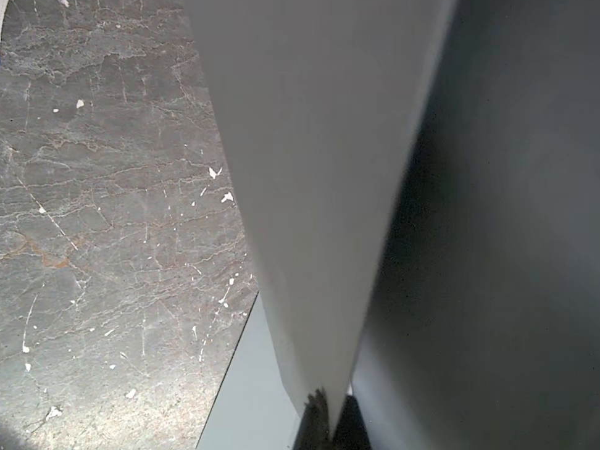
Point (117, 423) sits 35.8 cm from the camera.
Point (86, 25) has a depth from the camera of 31.8 cm.
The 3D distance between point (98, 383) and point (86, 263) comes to 9.0 cm.
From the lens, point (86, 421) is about 34.8 cm away.
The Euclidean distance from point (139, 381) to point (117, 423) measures 3.3 cm.
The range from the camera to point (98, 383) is 34.9 cm.
